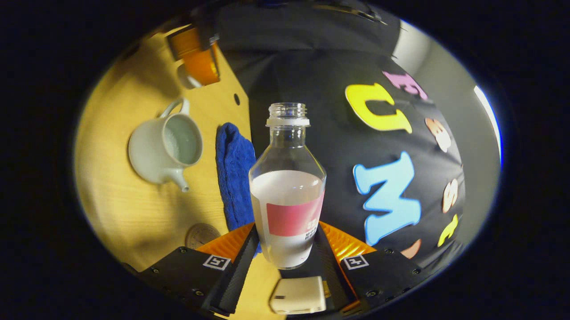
Q: From where this photo was taken, how far away is pixel (277,219), in millimeters? Tell me briefly.
A: The camera is 85 millimeters from pixel (277,219).
Q: Measure the straight-line distance from pixel (262,260) to pixel (273,202). (in millimeters) Tell me briefly.
A: It comes to 385 millimeters.
Q: Figure out whether pixel (349,180) or pixel (273,202) is nearer the camera. Tell me briefly.
A: pixel (273,202)
Q: distance camera pixel (288,213)
(in millimeters) Tell me briefly.
A: 83 millimeters from the camera.
Q: How much distance separates the camera from pixel (262,260), in millimeters? Tell me briefly.
A: That's 321 millimeters.
Q: closer to camera: pixel (300,253) or pixel (384,142)? Tell me briefly.
A: Going with pixel (300,253).
